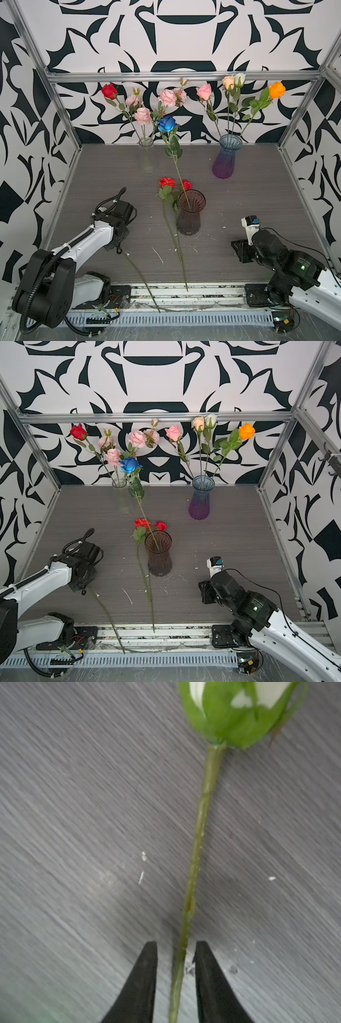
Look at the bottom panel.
The distance separating the white rose at pixel (199,830) and the point at (95,697) is roughly 83 mm.
The distance separating the point at (60,993) and the point at (321,994) is roughly 154 mm.
The distance separating the point at (257,839) and the point at (64,834) is roughly 105 mm.
The distance separating the point at (214,848) and the point at (183,1005) is roughly 90 mm.
From the lens, the point at (257,839) is about 101 mm away.
Seen from the camera, the white rose at pixel (199,830) lies at a depth of 102 mm.
